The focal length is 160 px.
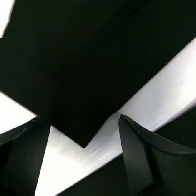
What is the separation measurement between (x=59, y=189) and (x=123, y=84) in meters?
0.134

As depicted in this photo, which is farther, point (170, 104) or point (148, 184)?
point (170, 104)

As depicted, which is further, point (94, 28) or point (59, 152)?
point (59, 152)

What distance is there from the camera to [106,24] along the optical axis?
0.436 feet

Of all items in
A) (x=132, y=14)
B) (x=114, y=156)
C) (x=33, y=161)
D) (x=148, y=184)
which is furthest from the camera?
(x=114, y=156)

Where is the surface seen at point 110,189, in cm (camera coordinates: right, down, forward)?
(1.3, 9.7, 17.2)

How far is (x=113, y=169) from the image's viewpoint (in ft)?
0.546

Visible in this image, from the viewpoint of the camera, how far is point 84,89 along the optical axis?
14.8 cm

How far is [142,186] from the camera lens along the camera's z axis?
0.271 feet

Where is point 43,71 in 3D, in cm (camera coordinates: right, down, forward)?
(-4.9, -2.3, 14.5)

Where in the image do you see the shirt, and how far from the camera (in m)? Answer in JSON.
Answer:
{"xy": [83, 64], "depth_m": 0.142}

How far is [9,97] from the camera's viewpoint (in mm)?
153

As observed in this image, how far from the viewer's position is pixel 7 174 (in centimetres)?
7.3

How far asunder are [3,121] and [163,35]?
0.169 meters

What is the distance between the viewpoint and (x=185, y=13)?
0.128m

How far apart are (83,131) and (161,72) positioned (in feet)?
0.290

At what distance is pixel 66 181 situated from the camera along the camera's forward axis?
0.571 feet

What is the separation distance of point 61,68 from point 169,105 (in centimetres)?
10.2
